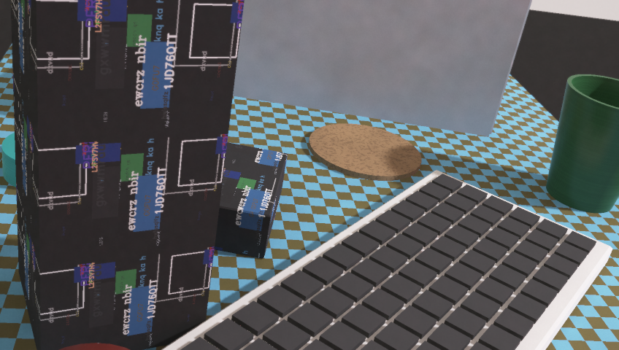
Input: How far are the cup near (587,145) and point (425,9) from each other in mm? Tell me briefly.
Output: I'd say 167 mm.
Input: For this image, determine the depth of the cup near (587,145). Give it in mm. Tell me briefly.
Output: 514 mm, roughly.
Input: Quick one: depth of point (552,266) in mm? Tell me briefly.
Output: The depth is 432 mm.
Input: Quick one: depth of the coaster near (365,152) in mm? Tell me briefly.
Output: Roughly 559 mm from the viewpoint.
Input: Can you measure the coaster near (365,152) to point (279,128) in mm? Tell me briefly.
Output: roughly 72 mm
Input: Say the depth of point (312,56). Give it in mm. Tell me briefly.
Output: 606 mm from the camera.
